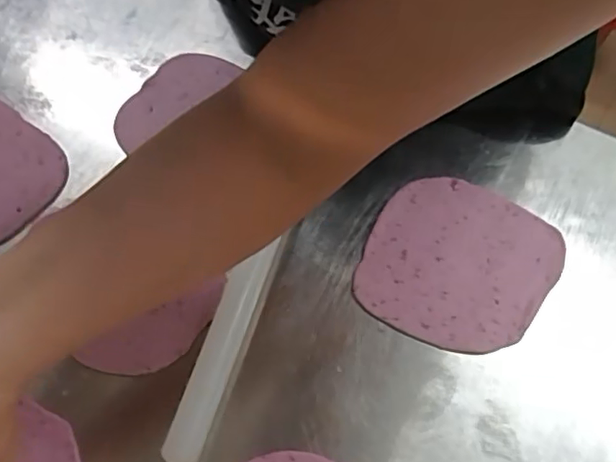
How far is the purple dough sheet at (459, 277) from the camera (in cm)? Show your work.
Edge pixels: (373, 225), (539, 308)
True size ≈ 14.8 cm
Size in pixels = √((539 - 373)² + (308 - 225)²) = 186 px
Focal length ≈ 560 px
Distance from the camera = focal length × true size / size in pixels = 560 × 14.8 / 186 = 44.6 cm
